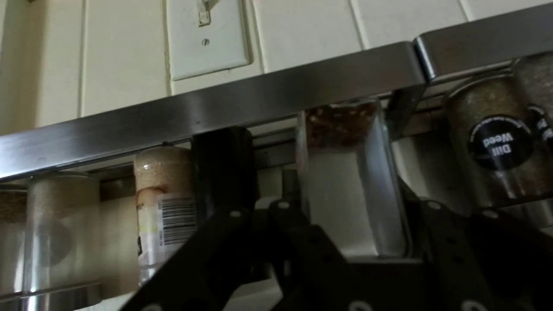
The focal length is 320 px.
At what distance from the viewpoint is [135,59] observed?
0.937ft

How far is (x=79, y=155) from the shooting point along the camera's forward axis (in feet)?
0.565

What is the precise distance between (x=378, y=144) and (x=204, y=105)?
0.091m

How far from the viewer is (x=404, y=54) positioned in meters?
0.158

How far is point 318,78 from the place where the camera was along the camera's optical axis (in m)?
0.162

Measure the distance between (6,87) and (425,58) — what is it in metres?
0.328

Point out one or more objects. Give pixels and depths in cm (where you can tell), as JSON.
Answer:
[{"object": "jar marked Dill Weed", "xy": [497, 142], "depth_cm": 18.0}, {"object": "shelf", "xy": [216, 101], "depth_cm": 16.7}, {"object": "bottle", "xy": [341, 185], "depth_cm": 15.3}, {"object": "clear jar", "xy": [63, 233]}, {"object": "barcode", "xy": [172, 207], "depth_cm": 19.8}, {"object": "black container", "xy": [225, 172], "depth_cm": 18.4}]

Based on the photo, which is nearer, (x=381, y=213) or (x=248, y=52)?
(x=381, y=213)

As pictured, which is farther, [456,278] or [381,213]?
[381,213]

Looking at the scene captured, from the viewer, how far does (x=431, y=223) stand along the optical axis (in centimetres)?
11.0

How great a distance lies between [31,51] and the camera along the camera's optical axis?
0.983 feet

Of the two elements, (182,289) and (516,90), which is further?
(516,90)

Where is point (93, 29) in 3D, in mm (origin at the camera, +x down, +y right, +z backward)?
(-121, -176, -302)

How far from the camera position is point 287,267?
0.106 m

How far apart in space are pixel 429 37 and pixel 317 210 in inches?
4.07

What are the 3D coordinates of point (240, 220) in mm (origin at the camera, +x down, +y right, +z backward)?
(23, -14, -114)

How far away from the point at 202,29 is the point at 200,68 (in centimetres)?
4.0

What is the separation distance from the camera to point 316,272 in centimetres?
8.3
